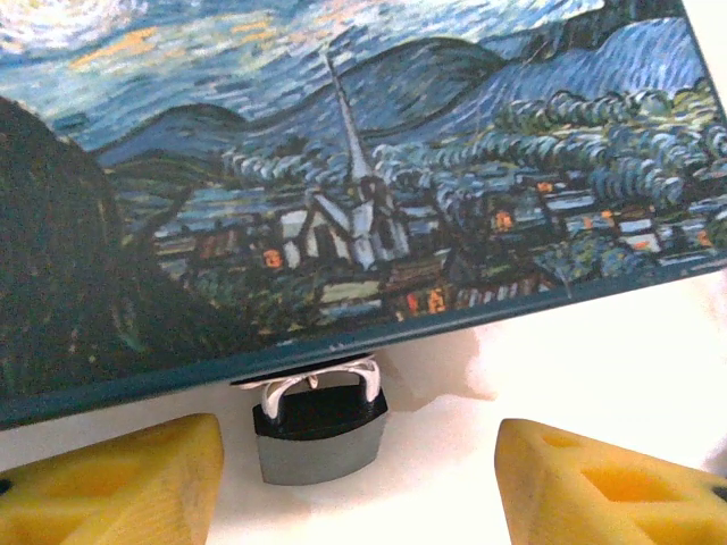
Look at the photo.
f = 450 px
the blue tin located at <375, 170> observed depth - 6.7 cm.
the padlock located at <318, 426> observed depth - 8.7 cm.
the counter located at <591, 375> observed depth - 15.0 cm.
the point at <220, 403> observed depth - 12.6 cm.
the point at <454, 220> observed depth - 6.8 cm.
